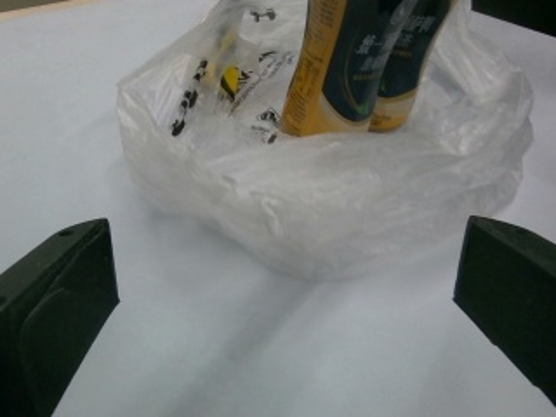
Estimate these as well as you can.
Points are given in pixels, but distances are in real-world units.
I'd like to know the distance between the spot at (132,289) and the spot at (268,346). 0.070 m
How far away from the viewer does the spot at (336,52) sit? 0.208 m
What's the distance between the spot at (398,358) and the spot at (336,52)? 0.159 m
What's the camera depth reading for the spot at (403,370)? 0.176 m
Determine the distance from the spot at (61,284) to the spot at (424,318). 0.177 m
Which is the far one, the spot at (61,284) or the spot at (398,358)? the spot at (398,358)
